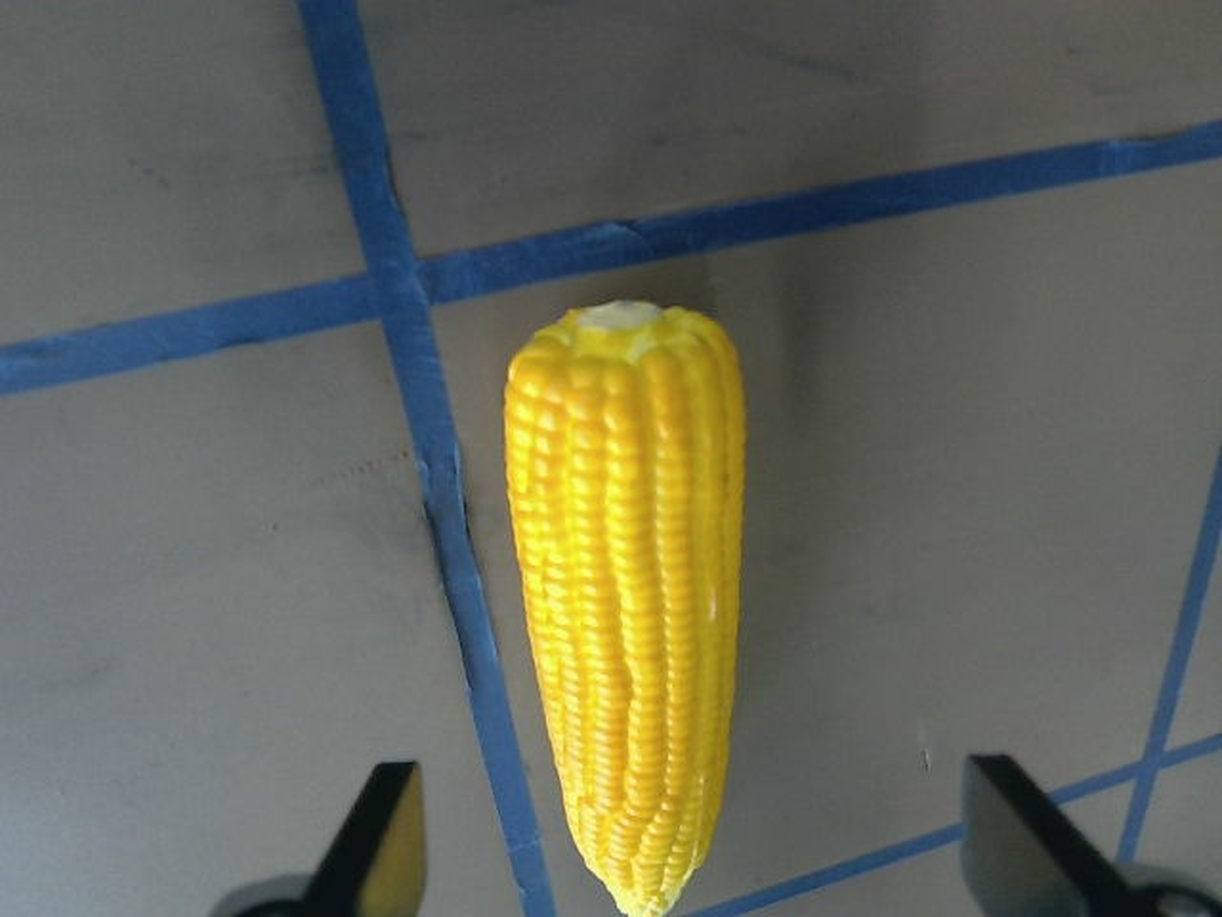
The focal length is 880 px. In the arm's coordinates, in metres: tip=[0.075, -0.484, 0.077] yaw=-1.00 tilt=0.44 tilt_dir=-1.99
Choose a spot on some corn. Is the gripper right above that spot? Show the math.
Corn: pixel (625, 434)
Spot straight below the gripper: (634, 663)
Gap right in the image: about -0.001 m
Gap up in the image: about 0.054 m
Image right, in the arm's axes = (cos(yaw), sin(yaw)) = (cos(-1.00), sin(-1.00)) = (0.540, -0.841)
Image up, in the arm's axes = (-sin(yaw), cos(yaw)) = (0.841, 0.540)
Move = gap right * image right + gap up * image up = -0.001 * (0.540, -0.841) + 0.054 * (0.841, 0.540) = (0.045, 0.030) m
New position = tip + move = (0.075, -0.484) + (0.045, 0.030) = (0.120, -0.454) m
Length of the move = sqrt(0.045^2 + 0.030^2) = 0.054 m
Lined up (within 0.02 m)? 0.054 >= 0.02, so no
